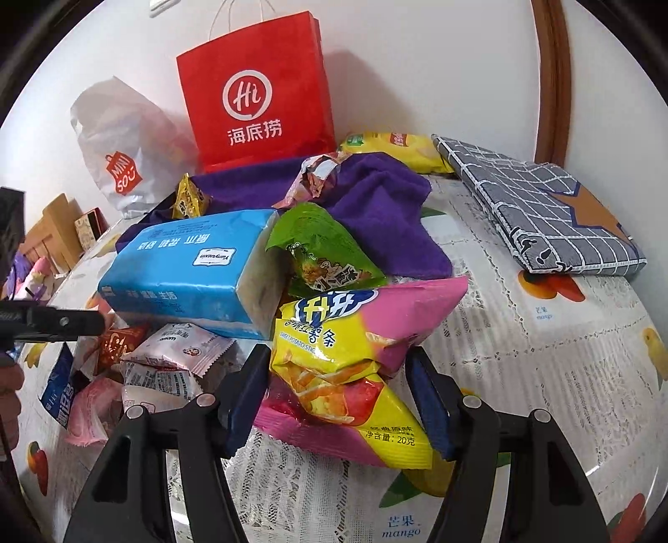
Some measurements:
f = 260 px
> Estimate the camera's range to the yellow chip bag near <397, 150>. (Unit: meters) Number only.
0.350
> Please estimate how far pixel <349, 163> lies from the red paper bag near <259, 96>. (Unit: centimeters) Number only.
18.0
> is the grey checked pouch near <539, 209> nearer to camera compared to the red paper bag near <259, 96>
Yes
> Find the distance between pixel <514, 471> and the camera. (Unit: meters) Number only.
0.050
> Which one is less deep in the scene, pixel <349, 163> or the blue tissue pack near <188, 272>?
blue tissue pack near <188, 272>
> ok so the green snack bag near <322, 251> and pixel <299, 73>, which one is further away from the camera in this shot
pixel <299, 73>
